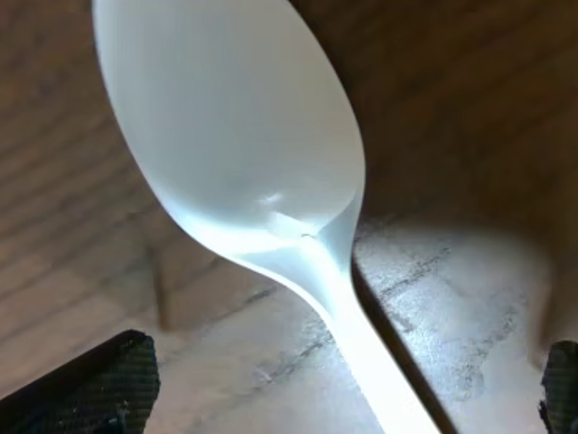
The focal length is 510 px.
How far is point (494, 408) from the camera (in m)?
0.108
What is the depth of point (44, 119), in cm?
8.9
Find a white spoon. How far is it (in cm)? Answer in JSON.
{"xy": [235, 116], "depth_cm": 8.6}
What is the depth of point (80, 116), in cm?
8.8
